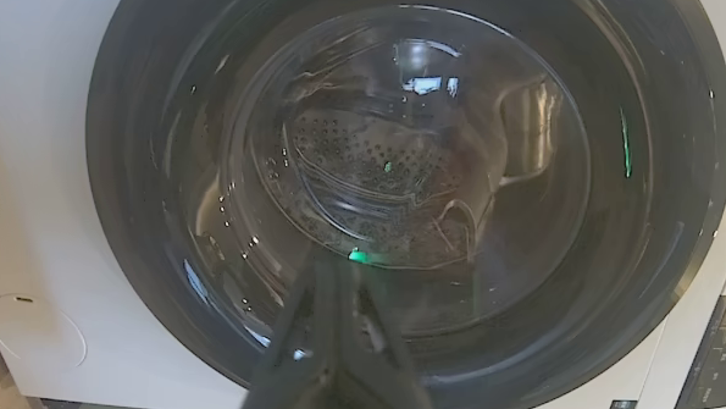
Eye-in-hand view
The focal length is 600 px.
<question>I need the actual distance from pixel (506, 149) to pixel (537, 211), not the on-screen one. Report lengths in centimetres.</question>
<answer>6.0 cm</answer>
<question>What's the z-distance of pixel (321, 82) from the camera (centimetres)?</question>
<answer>46.8 cm</answer>
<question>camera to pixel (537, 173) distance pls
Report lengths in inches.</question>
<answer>19.0 in</answer>
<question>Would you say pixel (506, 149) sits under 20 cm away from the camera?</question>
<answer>no</answer>
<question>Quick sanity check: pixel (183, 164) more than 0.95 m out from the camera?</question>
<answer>no</answer>
